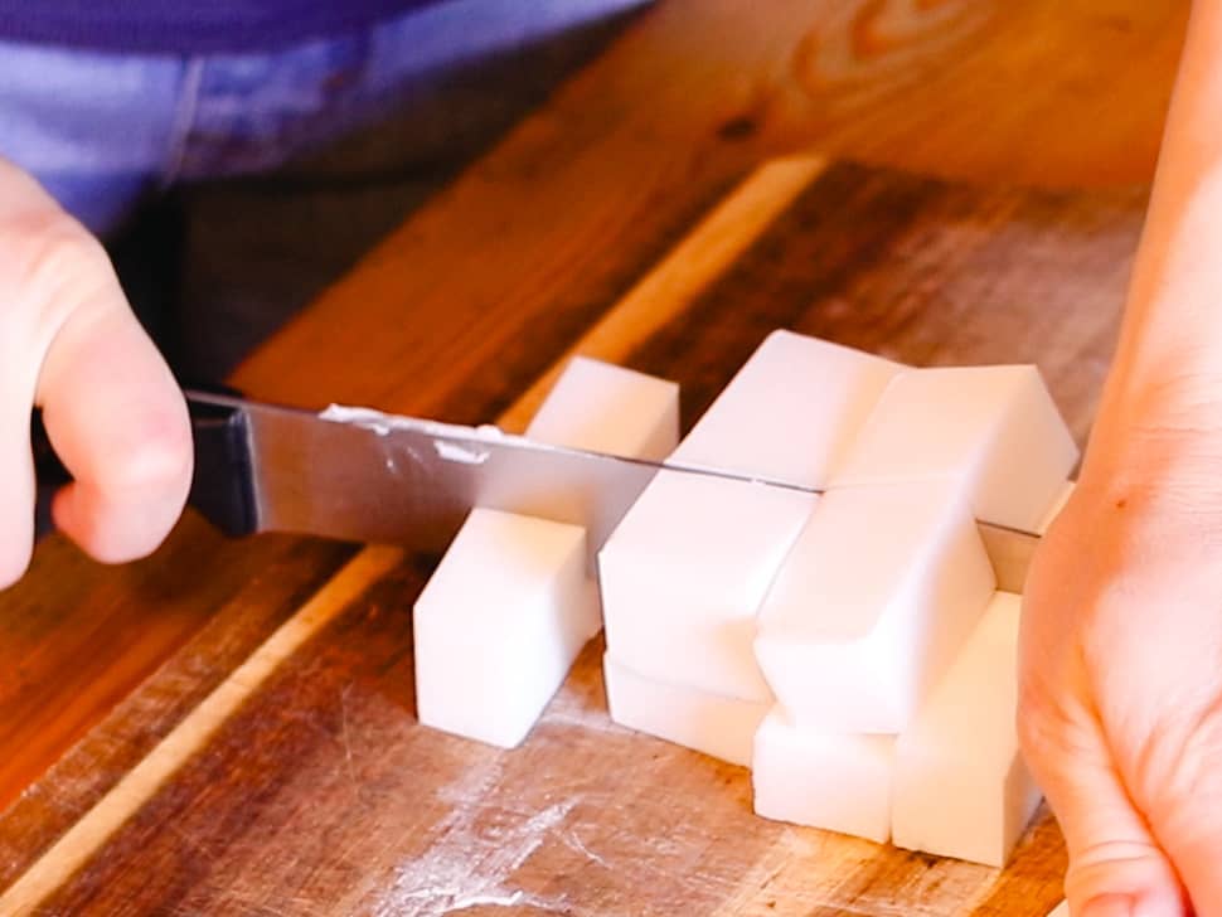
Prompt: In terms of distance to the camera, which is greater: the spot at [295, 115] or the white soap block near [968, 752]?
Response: The spot at [295, 115].

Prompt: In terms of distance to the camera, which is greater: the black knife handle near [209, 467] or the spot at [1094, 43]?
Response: The spot at [1094, 43].

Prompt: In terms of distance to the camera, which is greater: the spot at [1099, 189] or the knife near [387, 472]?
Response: The spot at [1099, 189].

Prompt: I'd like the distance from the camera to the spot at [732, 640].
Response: Approximately 63.3 cm.

